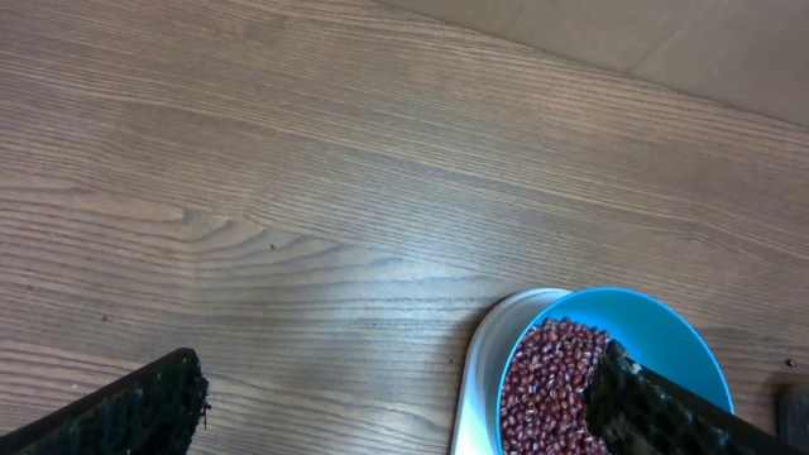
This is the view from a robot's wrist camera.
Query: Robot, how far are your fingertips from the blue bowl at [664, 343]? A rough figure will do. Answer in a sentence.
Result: Right now, the blue bowl is 28 centimeters from the gripper tips.
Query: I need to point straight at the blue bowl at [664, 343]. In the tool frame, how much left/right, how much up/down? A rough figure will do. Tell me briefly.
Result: Move the gripper 19 centimeters right and 14 centimeters down.
